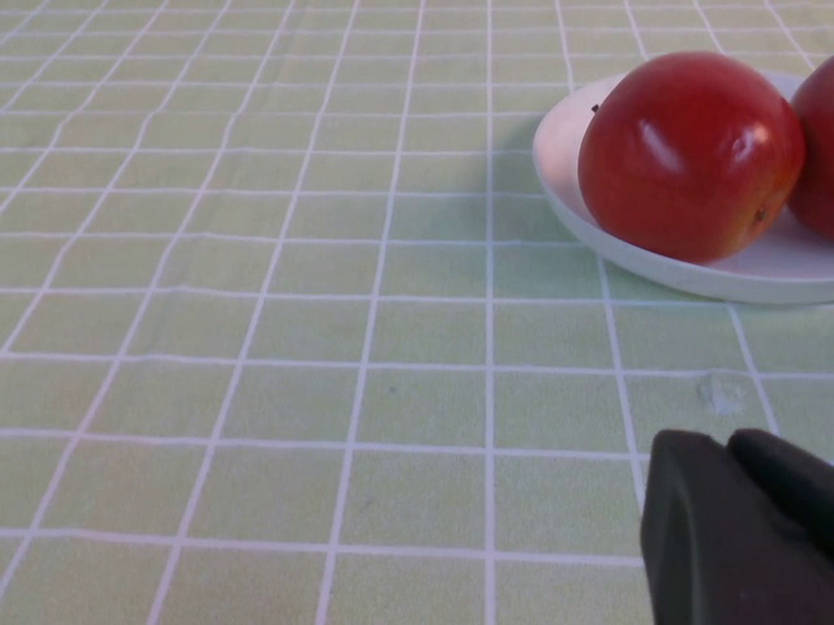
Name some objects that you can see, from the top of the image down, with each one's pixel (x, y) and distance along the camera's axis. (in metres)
1. red apple: [691, 156], 0.285 m
2. red apple: [811, 202], 0.318 m
3. white plate: [789, 264], 0.329 m

